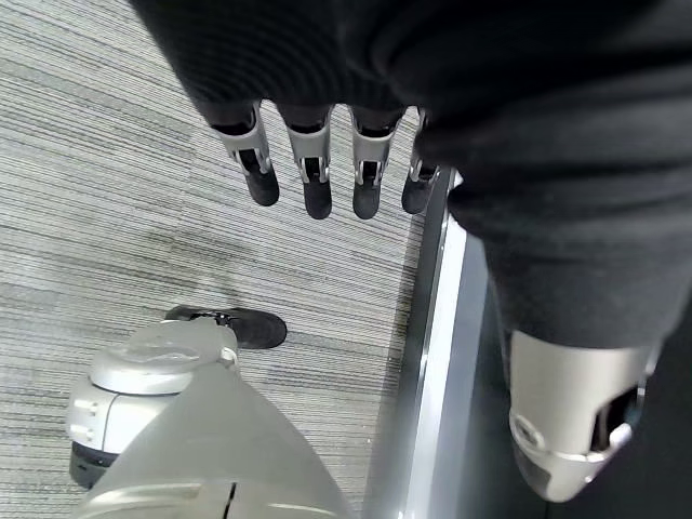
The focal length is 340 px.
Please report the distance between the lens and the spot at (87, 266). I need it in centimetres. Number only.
48.5
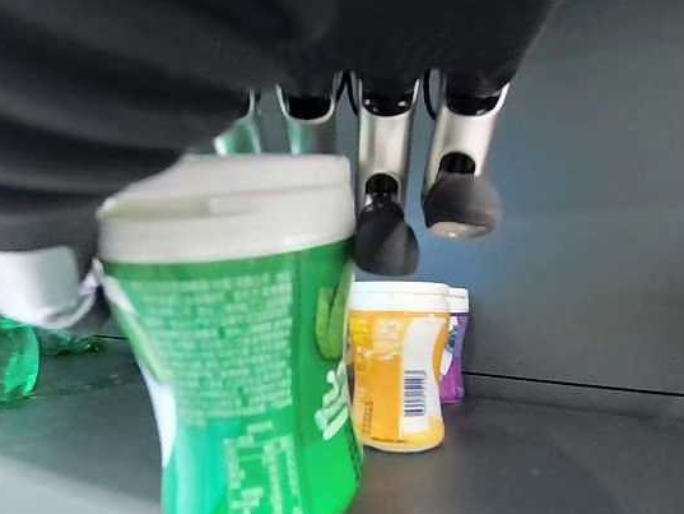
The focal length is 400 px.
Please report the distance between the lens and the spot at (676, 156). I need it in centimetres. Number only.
27.0
